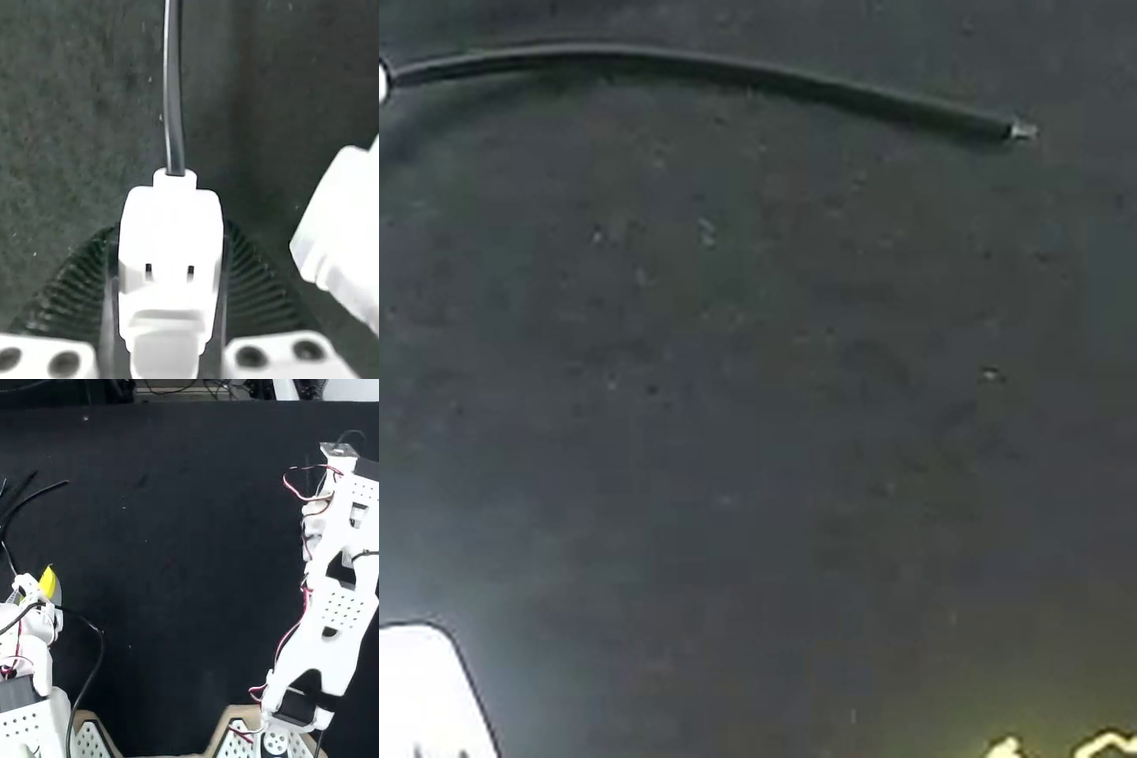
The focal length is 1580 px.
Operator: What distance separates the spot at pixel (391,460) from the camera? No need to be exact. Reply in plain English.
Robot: 21 cm or so.
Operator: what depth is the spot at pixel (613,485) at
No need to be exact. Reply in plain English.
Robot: 22 cm or so.
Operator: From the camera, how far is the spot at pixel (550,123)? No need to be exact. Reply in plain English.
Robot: Approximately 26 cm.
